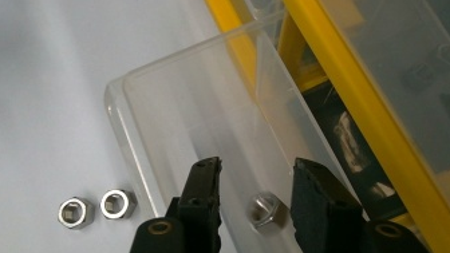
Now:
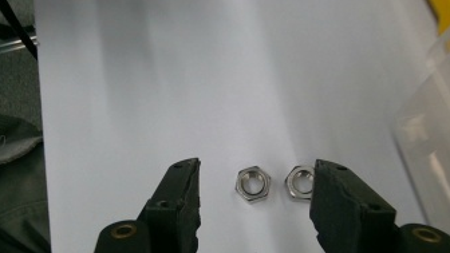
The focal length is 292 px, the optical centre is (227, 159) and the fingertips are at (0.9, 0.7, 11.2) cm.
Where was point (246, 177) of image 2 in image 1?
[68, 207]
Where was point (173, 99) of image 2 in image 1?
[5, 146]
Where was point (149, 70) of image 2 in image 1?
out of view
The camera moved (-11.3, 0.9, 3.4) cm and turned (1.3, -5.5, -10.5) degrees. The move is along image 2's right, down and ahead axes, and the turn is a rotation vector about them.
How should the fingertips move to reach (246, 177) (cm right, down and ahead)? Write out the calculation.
Match in image 1: (68, 207)
Lens distortion: small
With the camera's turn undone = (68, 207) rotated by (-1.3, 5.5, 10.5) degrees = (96, 185)
Disparity in x = 96 - 246 = -150 px
Pixels from centre = 96 - 227 = -131 px
Depth = (focal length * move right - pixels from centre * move ahead) / disparity = (292 * (-11.3) - (-131) * 3.4) / (-150) = (-3299.6 - (-445.4)) / (-150) = -2854.2 / (-150) = 19.0 cm
Right of the camera = (x - centre x) * depth / focal length = (246 - 227) * 19.0 / 292 = 1.2 cm
Down from the camera = (y - centre y) * depth / focal length = (177 - 159) * 19.0 / 292 = 1.2 cm
From the fingertips = (right, down, depth) - fingertips = (1.2, 1.2, 19.0) - (0.9, 0.7, 11.2) = (0.3, 0.5, 7.8) cm
Between the fingers? no
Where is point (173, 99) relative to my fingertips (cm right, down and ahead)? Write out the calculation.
Match in image 1: (5, 146)
Lens distortion: small
With the camera's turn undone = (5, 146) rotated by (-1.3, 5.5, 10.5) degrees = (52, 118)
Disparity in x = 52 - 173 = -121 px
Pixels from centre = 52 - 227 = -175 px
Depth = (focal length * move right - pixels from centre * move ahead) / disparity = (292 * (-11.3) - (-175) * 3.4) / (-121) = (-3299.6 - (-595)) / (-121) = -2704.6 / (-121) = 22.4 cm
Right of the camera = (x - centre x) * depth / focal length = (173 - 227) * 22.4 / 292 = -4.1 cm
Down from the camera = (y - centre y) * depth / focal length = (99 - 159) * 22.4 / 292 = -4.6 cm
From the fingertips = (right, down, depth) - fingertips = (-4.1, -4.6, 22.4) - (0.9, 0.7, 11.2) = (-5.0, -5.3, 11.2) cm
Between the fingers? no
